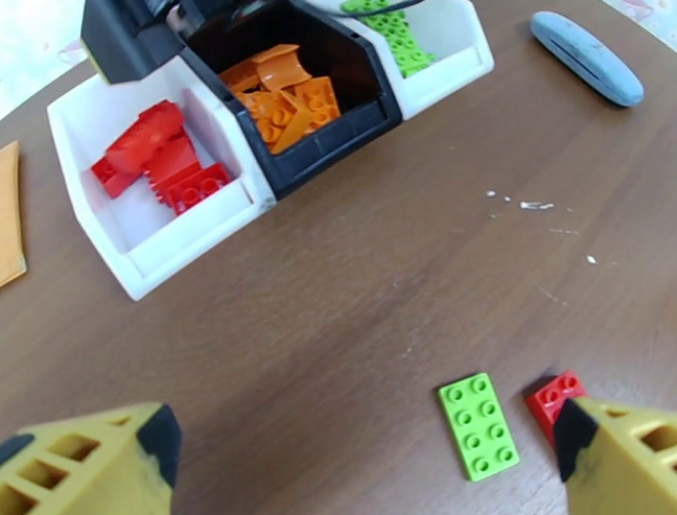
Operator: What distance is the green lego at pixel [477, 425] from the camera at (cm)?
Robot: 23.9 cm
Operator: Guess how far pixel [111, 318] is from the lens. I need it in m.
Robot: 0.288 m
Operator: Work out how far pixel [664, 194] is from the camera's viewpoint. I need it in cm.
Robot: 32.6 cm
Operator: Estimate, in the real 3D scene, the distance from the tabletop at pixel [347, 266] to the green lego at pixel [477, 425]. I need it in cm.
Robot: 13.8 cm
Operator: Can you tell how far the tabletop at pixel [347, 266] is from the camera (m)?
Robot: 0.304 m
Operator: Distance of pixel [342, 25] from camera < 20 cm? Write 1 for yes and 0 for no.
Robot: 0
